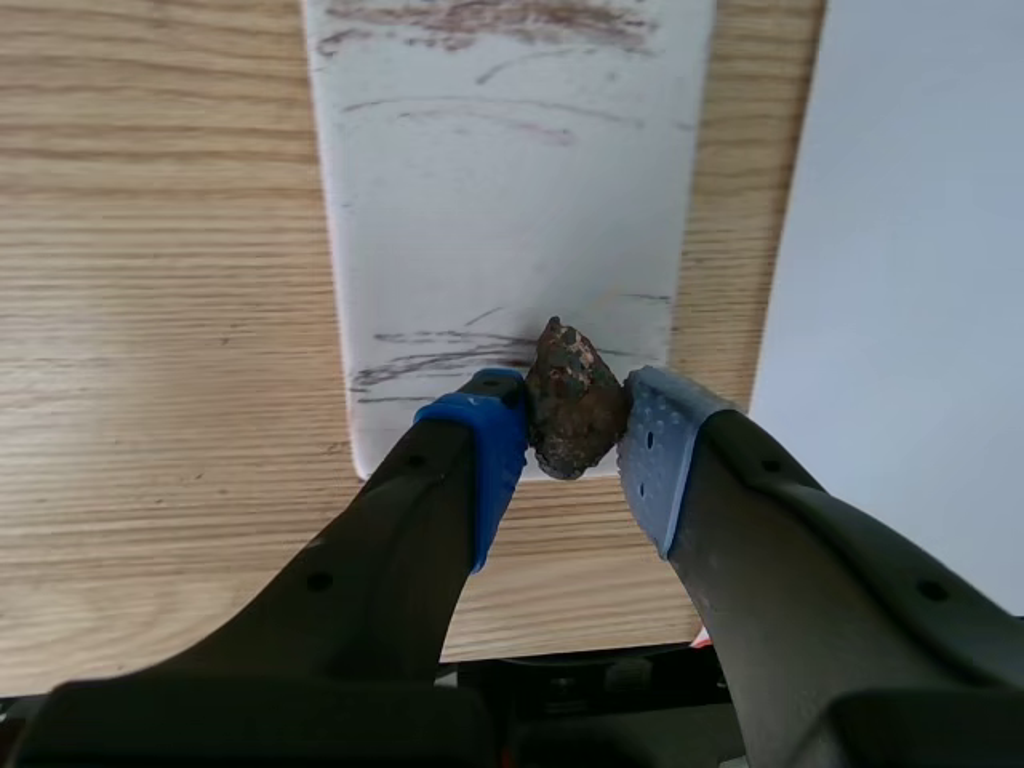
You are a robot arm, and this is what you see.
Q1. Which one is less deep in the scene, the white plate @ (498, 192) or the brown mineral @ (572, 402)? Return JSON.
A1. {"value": "white plate"}

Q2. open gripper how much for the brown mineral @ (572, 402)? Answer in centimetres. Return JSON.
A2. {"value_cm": 2.0}

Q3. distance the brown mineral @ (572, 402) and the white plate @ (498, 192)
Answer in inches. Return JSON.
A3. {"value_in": 1.8}

